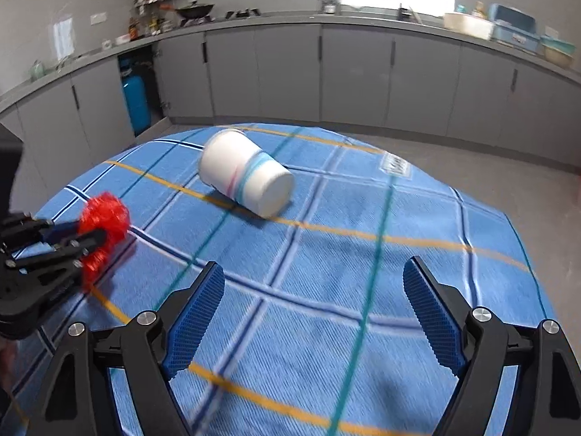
Tell me the distance from the viewpoint to the red bag at (106, 219).
7 in
Check whether the width of the cup at (247, 179) is under 4.7 in.
yes
What's the distance to the cup at (247, 179) from the camera position?
9 in
What would a ruler say the cup at (247, 179) is, lengthwise?
4 in
How distant is the cup at (247, 179) from the red bag at (106, 219)?
5 in
